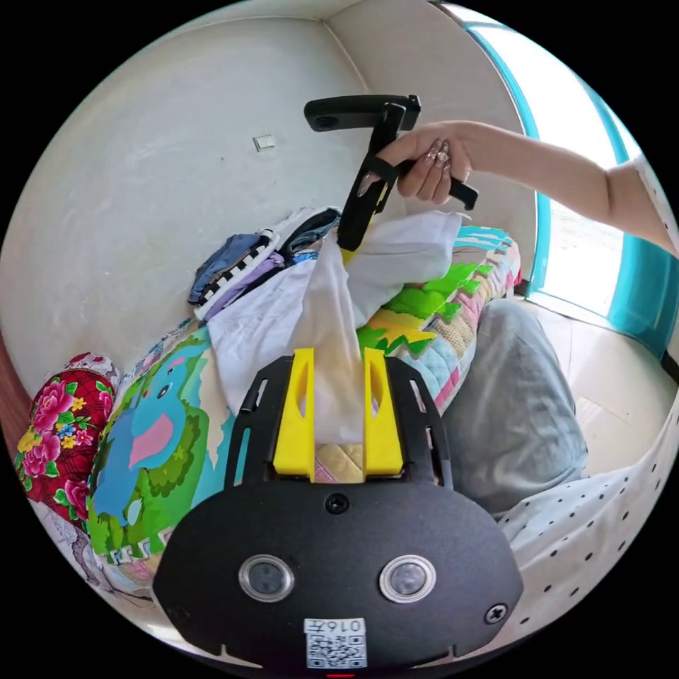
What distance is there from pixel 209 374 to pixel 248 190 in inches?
37.46

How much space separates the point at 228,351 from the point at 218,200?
2.819ft

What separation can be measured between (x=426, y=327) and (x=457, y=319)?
60 mm

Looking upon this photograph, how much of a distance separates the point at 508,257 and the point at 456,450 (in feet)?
1.474

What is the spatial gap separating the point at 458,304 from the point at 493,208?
1.376 metres

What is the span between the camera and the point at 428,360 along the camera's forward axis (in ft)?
0.760

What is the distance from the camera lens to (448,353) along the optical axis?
9.83 inches

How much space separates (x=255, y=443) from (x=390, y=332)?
21.8 cm

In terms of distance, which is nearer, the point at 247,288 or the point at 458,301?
the point at 458,301

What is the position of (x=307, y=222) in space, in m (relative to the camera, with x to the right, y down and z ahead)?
(-0.146, -0.495, 0.702)

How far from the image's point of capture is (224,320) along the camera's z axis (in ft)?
1.700

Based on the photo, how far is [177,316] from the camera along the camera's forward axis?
0.772 m

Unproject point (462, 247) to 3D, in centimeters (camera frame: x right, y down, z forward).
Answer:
(29.7, -24.5, 40.7)

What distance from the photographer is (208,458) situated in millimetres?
194

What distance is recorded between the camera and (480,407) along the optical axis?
27.2 centimetres

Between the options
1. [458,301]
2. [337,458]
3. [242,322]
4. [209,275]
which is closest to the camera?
[337,458]

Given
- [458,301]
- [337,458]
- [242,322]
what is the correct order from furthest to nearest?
[242,322] → [458,301] → [337,458]

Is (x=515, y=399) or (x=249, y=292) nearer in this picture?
(x=515, y=399)

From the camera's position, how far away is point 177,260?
0.682 meters

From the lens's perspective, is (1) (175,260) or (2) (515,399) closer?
(2) (515,399)

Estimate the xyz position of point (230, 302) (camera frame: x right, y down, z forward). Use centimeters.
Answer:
(-41.1, -15.6, 64.1)

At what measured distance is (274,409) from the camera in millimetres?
78

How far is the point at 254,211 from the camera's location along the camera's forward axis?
0.816 metres
